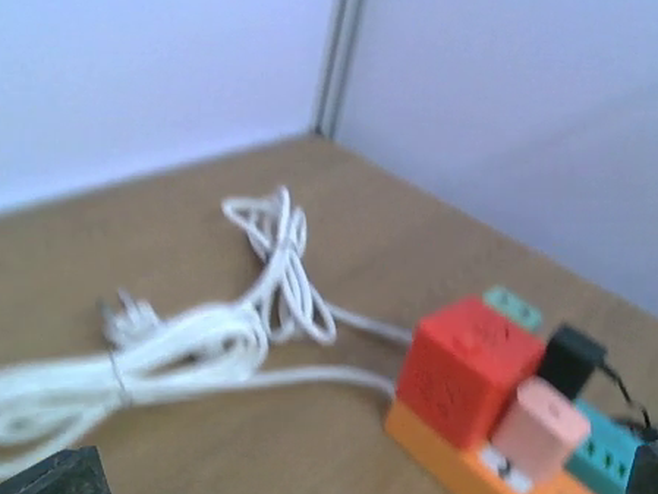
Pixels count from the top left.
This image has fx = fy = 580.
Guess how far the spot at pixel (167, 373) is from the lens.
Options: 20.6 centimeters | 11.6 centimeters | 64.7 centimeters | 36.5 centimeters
36.5 centimeters

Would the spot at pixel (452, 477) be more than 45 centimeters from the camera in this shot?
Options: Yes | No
No

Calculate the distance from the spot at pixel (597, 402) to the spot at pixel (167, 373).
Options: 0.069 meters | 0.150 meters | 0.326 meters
0.326 meters

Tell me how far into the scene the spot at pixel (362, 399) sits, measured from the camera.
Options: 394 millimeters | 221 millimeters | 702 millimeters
394 millimeters

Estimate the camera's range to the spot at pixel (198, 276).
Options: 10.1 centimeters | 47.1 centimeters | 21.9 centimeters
47.1 centimeters

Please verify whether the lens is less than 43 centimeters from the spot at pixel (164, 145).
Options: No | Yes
No

